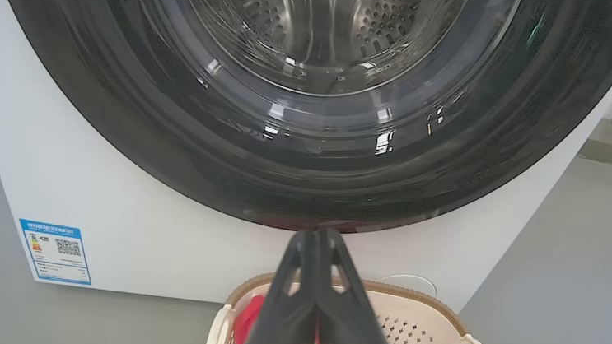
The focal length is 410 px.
i need the depth for the spot at pixel (x=53, y=309)
Answer:
50 centimetres.
How far away from the viewer does the spot at pixel (x=18, y=30) sit?
Answer:
32 centimetres.
camera to the spot at pixel (x=276, y=171) distance pls
Answer:
37 centimetres.
